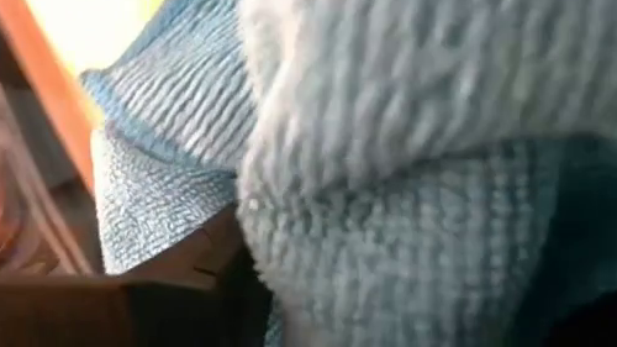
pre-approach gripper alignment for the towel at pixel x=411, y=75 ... 0.1 inches to the right and 1.7 inches up
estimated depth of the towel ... 2.1 inches
